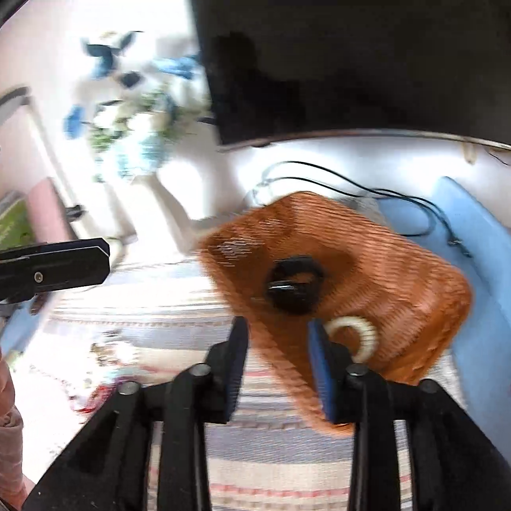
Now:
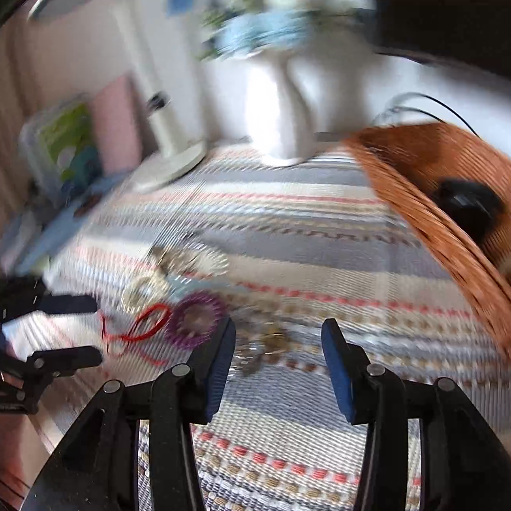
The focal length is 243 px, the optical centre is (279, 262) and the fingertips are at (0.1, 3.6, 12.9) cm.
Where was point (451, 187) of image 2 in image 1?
[284, 266]
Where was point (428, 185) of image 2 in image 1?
[268, 268]
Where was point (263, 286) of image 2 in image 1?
[161, 369]
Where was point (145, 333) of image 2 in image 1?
[98, 406]
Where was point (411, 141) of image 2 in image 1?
[262, 223]
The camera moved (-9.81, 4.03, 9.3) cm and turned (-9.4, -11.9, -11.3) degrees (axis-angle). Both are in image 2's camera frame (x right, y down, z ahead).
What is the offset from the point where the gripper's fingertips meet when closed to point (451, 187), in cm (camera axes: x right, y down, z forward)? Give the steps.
Same point in image 1: (284, 266)
Lens distortion: too large to triangulate
Depth by eye ≈ 17.4 cm
Right of the camera ≈ 15.7 cm
Down from the camera ≈ -6.8 cm
Offset = (right, down, depth) − fingertips = (15.7, -6.8, 17.4) − (0.1, 3.6, 12.9) = (15.6, -10.4, 4.5) cm
If I closed now, would that point be between the fingertips? no
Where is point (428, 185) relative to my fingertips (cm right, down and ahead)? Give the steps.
Same point in image 1: (268, 268)
Lens distortion: too large to triangulate
Depth by eye ≈ 23.0 cm
Right of the camera ≈ 17.0 cm
Down from the camera ≈ -8.8 cm
Offset = (right, down, depth) − fingertips = (17.0, -8.8, 23.0) − (0.1, 3.6, 12.9) = (16.9, -12.4, 10.1) cm
If I closed now, would that point be between the fingertips? no
